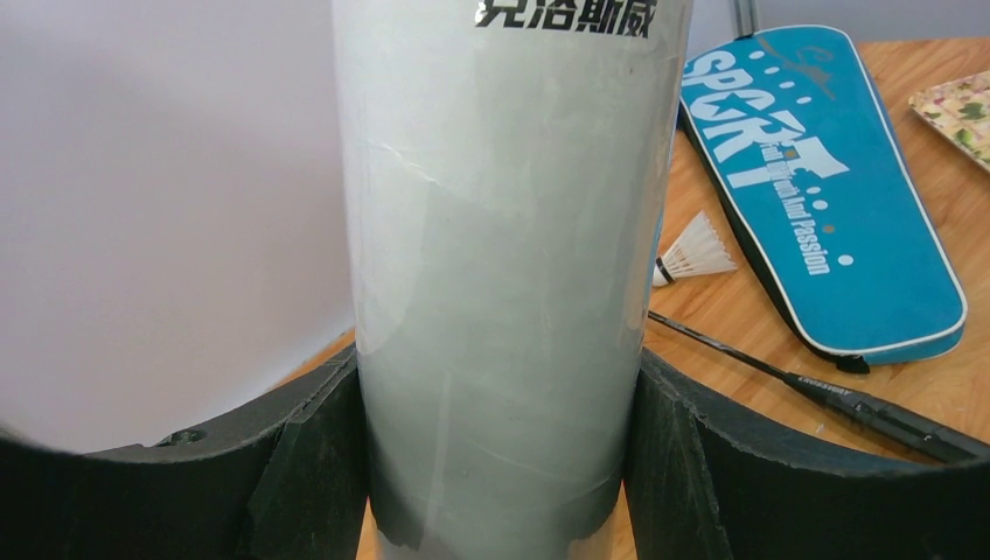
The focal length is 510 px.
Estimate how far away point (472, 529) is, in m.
0.103
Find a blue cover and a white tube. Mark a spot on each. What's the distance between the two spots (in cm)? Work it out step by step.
Blue cover: at (785, 113), depth: about 61.5 cm
White tube: at (507, 121), depth: about 8.1 cm
Gap in the image plane: about 39.1 cm
Depth gap = 61.5 - 8.1 = 53.4 cm
Straight-line distance = sqrt(gap in the image plane^2 + depth gap^2) = sqrt(39.1^2 + 53.4^2) = 66.2 cm
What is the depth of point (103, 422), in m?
0.583
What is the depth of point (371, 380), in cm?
10.5
